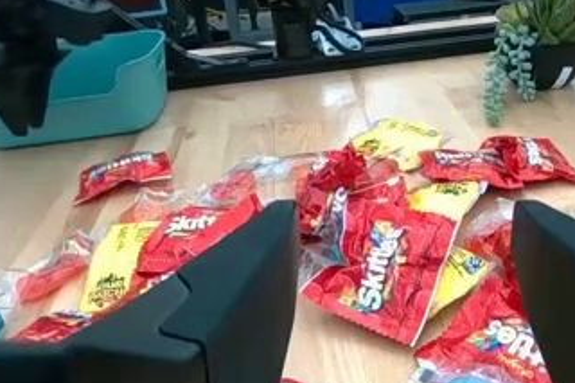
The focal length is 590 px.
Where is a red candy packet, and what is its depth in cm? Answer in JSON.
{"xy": [141, 168], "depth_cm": 50.9}
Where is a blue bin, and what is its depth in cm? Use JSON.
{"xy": [124, 105], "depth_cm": 60.2}
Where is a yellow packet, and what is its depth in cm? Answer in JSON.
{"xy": [117, 252], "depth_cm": 38.3}
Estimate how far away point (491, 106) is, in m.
0.580
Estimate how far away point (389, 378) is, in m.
0.291
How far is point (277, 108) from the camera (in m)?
0.646
